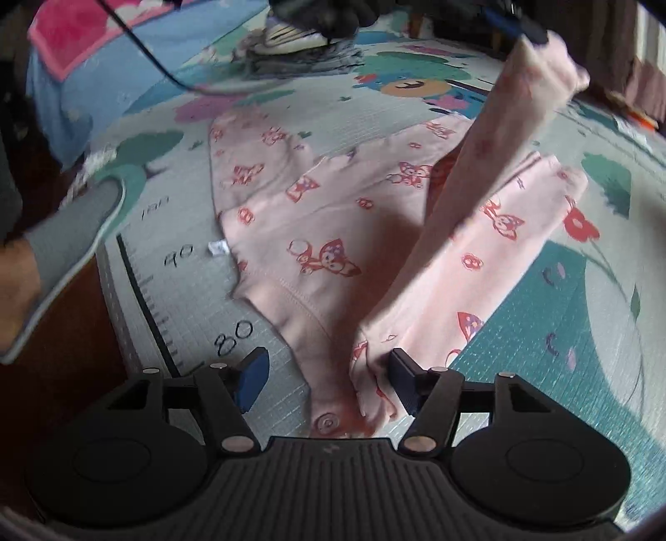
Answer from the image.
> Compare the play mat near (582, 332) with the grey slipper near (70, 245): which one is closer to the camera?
The play mat
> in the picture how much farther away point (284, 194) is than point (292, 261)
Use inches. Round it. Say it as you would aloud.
Two inches
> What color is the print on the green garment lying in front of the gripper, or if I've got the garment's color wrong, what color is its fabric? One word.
Pink
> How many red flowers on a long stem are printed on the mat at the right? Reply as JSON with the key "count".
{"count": 1}
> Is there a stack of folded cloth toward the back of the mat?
Yes, a small folded stack sits near the top of the view.
